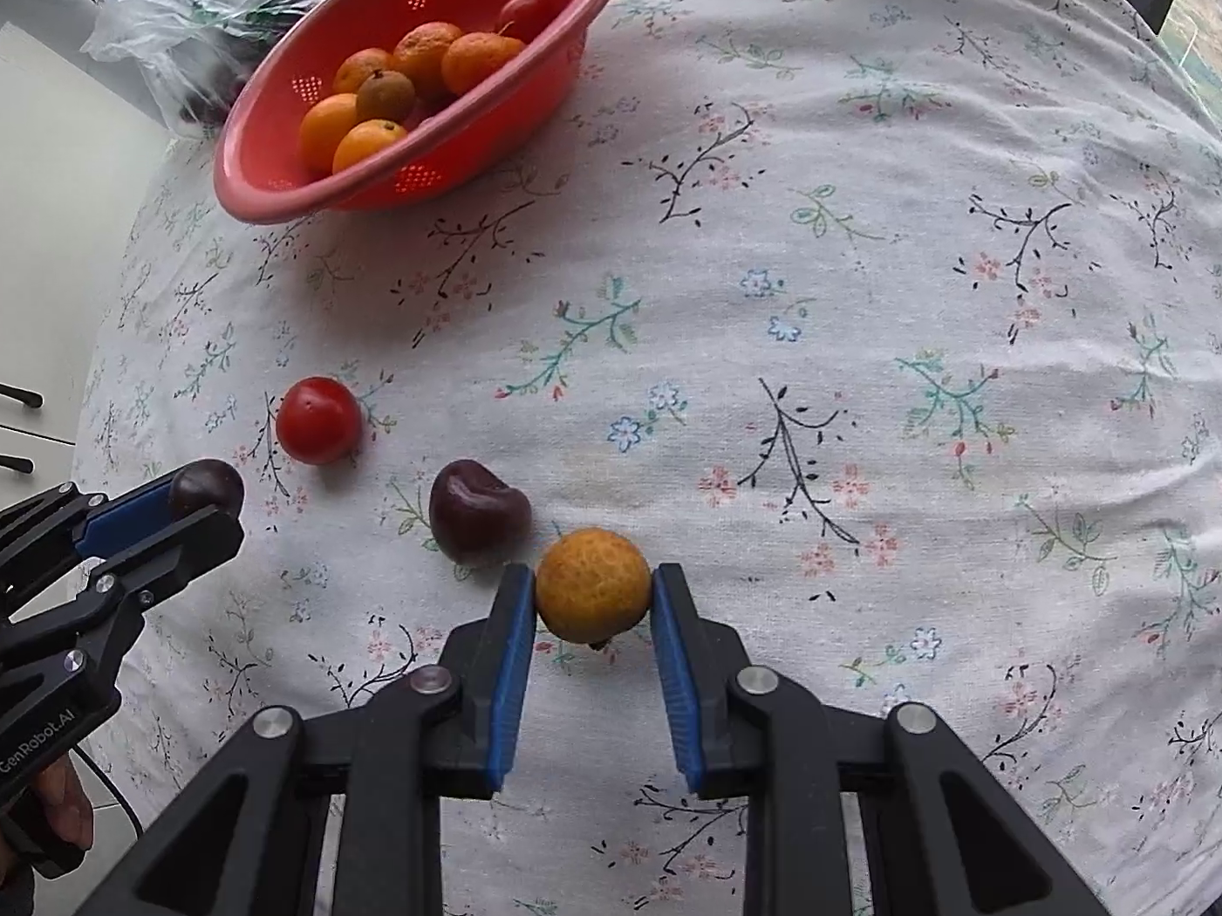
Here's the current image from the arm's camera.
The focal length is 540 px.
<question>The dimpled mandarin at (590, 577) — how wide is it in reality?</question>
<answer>25 mm</answer>
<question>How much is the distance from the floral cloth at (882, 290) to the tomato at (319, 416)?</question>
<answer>185 mm</answer>
